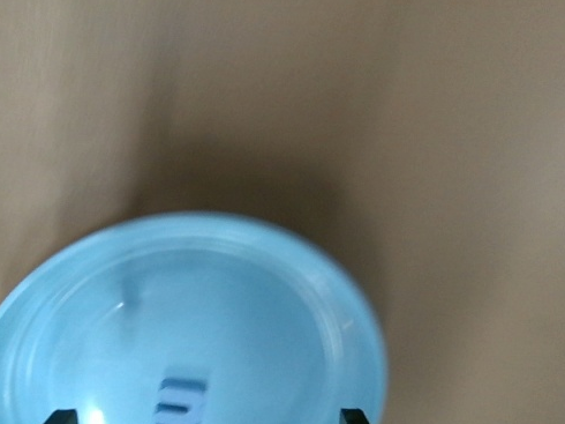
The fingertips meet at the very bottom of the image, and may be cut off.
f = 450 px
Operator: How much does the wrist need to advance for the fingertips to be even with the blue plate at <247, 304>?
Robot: 2 inches from the fingertips.
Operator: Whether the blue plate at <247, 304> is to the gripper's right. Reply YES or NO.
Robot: YES
